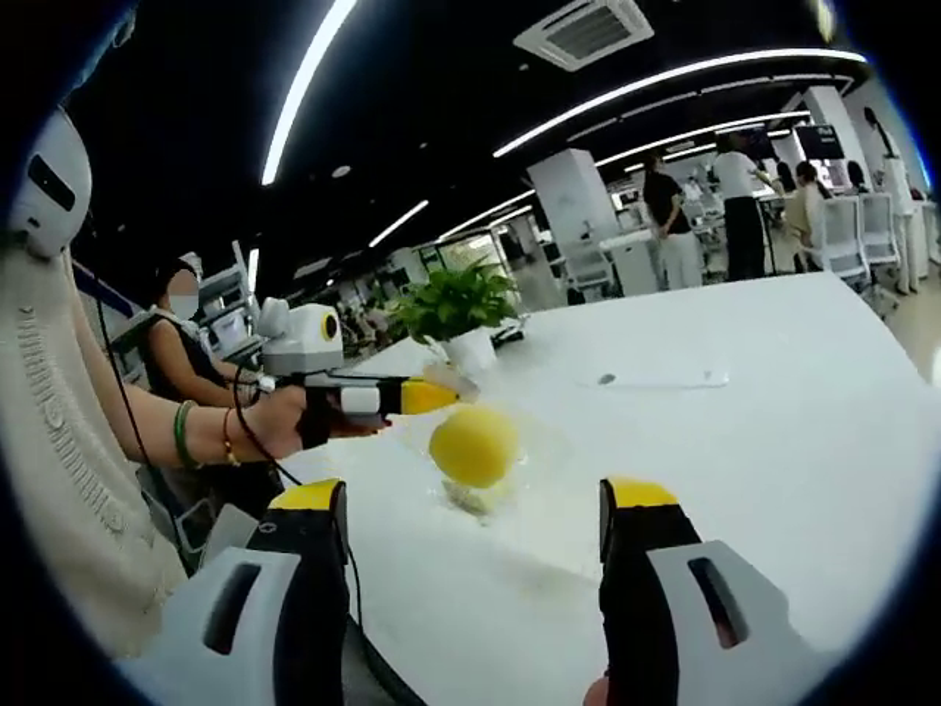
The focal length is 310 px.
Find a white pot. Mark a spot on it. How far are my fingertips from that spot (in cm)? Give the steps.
Where the fingertips would meet: at (498, 474), depth ≈ 12.8 cm
White pot: at (472, 352), depth ≈ 91.0 cm
Forward = object depth - fingertip depth = 91.0 - 12.8 = 78.2 cm
Right of the fingertips ≈ -1.1 cm
Down from the fingertips ≈ -4.2 cm
Distance = √(forward² + right² + down²) = √(78.2² + (-1.1)² + (-4.2)²) = 78.3 cm
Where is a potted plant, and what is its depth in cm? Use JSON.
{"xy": [449, 309], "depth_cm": 81.8}
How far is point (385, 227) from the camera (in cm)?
512.0
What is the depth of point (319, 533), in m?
0.071
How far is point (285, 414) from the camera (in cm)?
23.6
